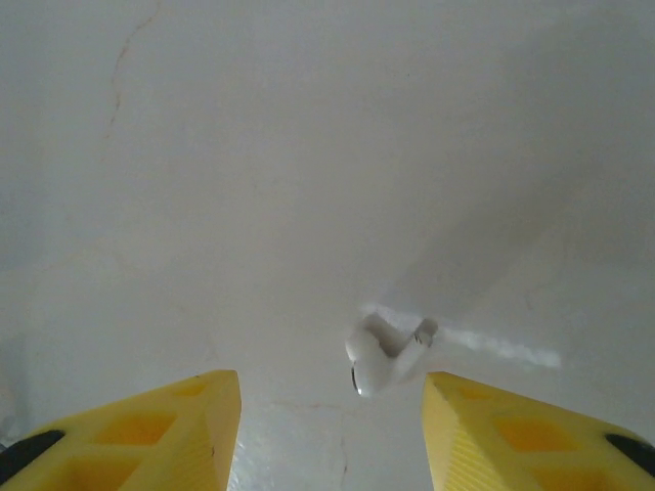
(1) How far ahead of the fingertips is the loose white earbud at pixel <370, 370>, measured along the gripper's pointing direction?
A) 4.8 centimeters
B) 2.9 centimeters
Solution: A
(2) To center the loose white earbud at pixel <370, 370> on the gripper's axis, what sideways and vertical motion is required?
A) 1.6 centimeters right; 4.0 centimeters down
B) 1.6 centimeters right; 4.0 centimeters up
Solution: A
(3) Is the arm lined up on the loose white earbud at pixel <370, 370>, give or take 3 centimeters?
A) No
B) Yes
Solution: A
